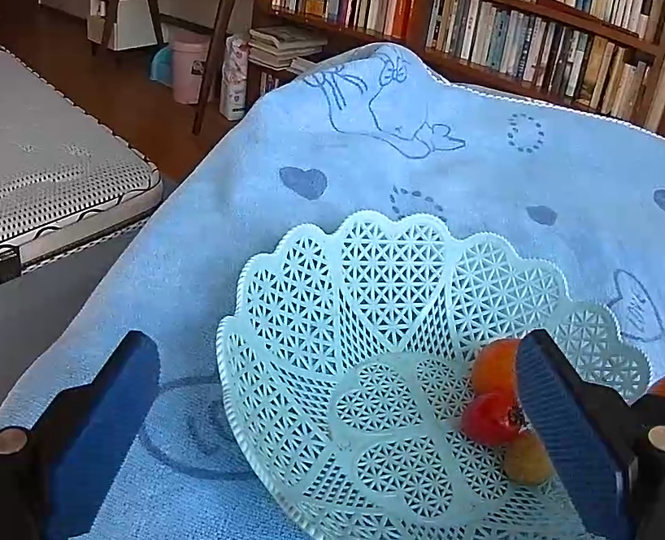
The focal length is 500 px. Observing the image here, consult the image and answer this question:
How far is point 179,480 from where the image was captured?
0.572ft

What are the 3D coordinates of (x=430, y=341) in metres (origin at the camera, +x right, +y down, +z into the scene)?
(0.056, 0.042, 0.283)

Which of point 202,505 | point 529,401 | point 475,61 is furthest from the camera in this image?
point 475,61

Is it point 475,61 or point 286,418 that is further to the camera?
point 475,61

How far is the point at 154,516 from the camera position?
6.47 inches

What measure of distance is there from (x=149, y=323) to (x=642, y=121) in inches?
59.29

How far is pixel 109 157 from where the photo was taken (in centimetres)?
110.7

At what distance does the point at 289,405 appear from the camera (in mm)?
216

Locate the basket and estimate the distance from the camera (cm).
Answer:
(386, 287), 28.1 cm

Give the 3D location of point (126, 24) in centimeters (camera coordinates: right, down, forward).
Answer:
(-128.6, -147.7, 262.7)

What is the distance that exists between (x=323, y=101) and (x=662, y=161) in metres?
0.46

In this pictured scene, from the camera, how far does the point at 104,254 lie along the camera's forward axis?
39.87 inches

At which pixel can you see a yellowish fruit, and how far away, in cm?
(525, 461), 20.8 cm

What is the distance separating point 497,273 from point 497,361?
6.5 cm

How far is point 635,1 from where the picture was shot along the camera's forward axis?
108.0 cm

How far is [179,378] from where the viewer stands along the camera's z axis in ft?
0.66

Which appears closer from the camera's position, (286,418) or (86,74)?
(286,418)

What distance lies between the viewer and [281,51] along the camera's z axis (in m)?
1.89

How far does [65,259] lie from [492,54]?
1.38 meters
